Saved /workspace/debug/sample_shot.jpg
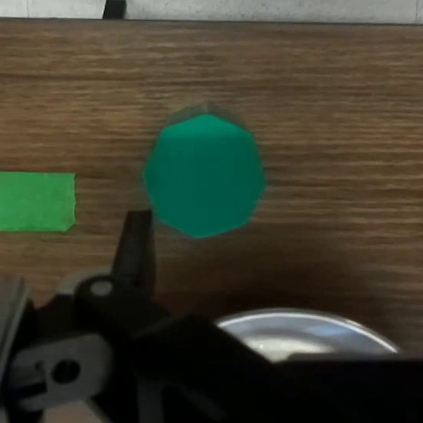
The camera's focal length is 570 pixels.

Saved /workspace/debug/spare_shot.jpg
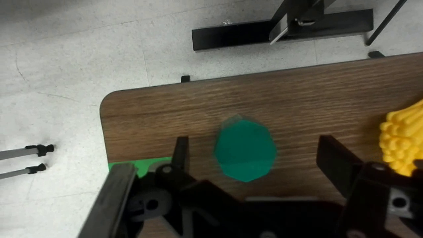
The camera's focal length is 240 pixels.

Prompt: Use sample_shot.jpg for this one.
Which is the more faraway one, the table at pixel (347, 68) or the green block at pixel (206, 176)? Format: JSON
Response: {"answer": "table"}

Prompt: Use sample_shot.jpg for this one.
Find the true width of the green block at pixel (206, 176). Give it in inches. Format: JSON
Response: {"answer_in": 1.4}

